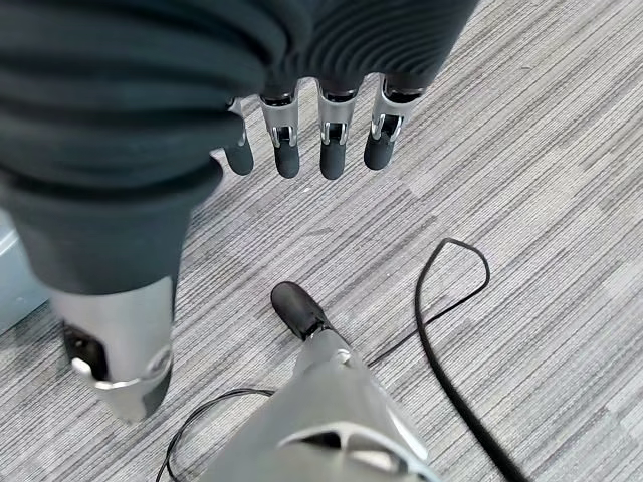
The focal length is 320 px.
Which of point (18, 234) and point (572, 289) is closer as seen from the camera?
point (18, 234)

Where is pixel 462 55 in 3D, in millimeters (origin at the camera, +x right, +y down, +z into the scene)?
(317, -406, 644)

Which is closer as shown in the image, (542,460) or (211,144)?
(211,144)

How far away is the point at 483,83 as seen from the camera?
637 mm

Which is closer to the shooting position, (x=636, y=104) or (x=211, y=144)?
(x=211, y=144)

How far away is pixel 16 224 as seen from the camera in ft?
0.271

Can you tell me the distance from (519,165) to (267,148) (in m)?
0.490

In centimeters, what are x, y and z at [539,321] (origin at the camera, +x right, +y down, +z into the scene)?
(42.8, 12.3, 58.5)

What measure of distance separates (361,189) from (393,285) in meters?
0.193

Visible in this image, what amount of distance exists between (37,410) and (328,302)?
55.3 cm

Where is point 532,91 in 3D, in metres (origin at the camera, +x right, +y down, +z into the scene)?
(0.453, -0.327, 0.633)

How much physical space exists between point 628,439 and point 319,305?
24.40 inches

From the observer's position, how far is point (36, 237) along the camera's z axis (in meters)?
0.085

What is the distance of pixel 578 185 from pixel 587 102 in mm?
176

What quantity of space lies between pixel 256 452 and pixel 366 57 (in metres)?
0.186

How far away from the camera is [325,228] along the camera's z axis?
1.956 ft

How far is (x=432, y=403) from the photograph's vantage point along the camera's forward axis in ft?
1.846

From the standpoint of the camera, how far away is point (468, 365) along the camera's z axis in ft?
1.877

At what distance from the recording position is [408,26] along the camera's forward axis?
6.3cm

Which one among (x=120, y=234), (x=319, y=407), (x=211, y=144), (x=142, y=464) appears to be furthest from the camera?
(x=142, y=464)

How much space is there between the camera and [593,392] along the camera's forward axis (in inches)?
22.62

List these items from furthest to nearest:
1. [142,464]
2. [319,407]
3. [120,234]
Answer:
1. [142,464]
2. [319,407]
3. [120,234]

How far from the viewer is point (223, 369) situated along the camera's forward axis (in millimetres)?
569
